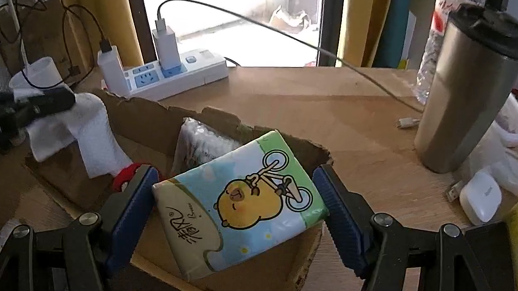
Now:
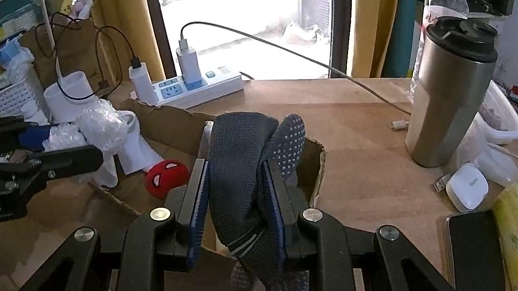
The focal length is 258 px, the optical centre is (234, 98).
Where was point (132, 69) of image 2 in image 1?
[101, 53]
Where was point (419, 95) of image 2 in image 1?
[437, 90]
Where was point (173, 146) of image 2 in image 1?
[147, 145]
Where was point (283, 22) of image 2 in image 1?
[269, 8]
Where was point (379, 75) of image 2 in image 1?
[371, 65]
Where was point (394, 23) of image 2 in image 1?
[388, 11]
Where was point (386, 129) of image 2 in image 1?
[391, 127]
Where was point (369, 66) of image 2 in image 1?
[361, 55]
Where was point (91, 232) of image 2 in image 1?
on the gripper
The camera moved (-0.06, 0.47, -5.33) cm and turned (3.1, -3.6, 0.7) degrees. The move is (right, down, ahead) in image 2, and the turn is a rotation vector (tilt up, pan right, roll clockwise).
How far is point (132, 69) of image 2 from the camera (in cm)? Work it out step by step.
Match in image 1: (101, 53)
Lens distortion: too large to triangulate
Depth by eye ≈ 37.1 cm
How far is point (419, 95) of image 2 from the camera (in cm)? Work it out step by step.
Match in image 1: (437, 90)
Lens distortion: too large to triangulate
Depth by eye ≈ 22.7 cm
